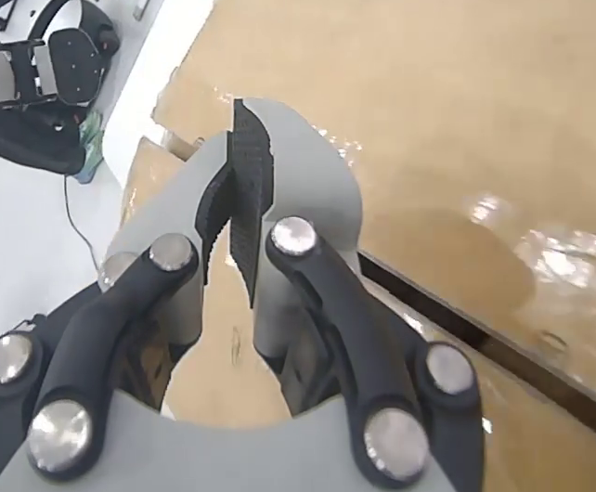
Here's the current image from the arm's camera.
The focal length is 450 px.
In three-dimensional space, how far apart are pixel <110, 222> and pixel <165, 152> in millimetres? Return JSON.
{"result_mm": 1710}

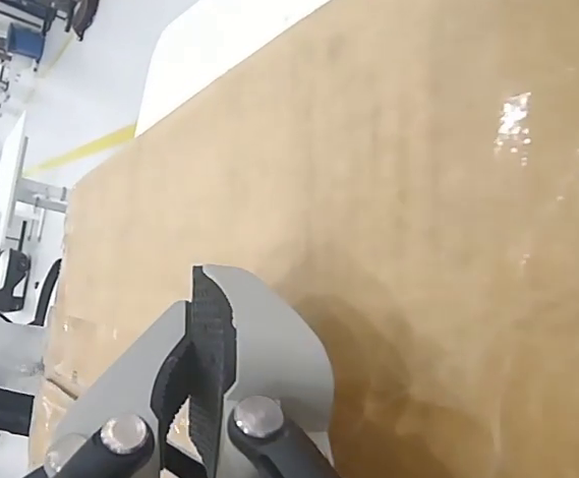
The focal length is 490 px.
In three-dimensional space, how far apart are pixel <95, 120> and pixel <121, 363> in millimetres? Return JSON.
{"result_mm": 3643}

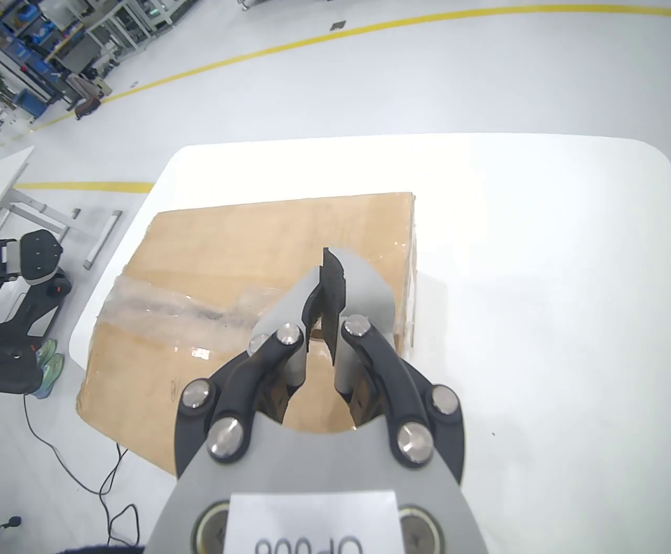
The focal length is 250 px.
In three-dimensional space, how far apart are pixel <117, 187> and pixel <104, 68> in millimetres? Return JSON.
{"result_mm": 3190}

